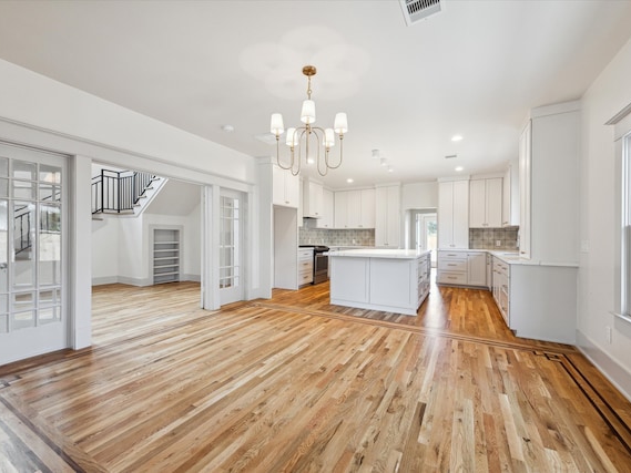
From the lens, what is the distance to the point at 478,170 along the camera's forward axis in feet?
21.5

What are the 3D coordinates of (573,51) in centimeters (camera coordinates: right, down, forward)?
(207, -149, 242)

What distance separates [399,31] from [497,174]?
583 centimetres

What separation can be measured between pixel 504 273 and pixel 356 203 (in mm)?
4845

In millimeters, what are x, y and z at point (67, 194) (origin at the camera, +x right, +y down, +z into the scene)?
(-2611, -442, 3030)

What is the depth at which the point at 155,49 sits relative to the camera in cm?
235

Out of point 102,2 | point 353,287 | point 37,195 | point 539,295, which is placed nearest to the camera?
point 102,2

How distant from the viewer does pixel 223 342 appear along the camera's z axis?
10.7 ft

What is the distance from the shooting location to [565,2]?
6.26ft

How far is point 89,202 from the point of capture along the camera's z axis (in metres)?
3.15

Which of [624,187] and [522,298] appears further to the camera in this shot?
[522,298]

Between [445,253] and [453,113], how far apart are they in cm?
420

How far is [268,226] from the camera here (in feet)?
18.1

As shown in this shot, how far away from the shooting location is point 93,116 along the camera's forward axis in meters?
3.10

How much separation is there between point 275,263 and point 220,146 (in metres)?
2.96

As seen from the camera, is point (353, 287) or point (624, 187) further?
point (353, 287)

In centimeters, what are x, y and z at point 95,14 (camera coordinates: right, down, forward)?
(-151, -152, 198)

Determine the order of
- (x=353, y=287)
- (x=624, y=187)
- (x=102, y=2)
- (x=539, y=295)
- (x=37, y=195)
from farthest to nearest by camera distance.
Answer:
(x=353, y=287), (x=539, y=295), (x=37, y=195), (x=624, y=187), (x=102, y=2)

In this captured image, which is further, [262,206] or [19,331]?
[262,206]

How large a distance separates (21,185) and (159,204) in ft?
14.2

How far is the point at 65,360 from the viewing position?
2.76 meters

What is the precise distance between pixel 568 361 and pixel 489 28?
3.03m

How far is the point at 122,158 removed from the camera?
11.1ft
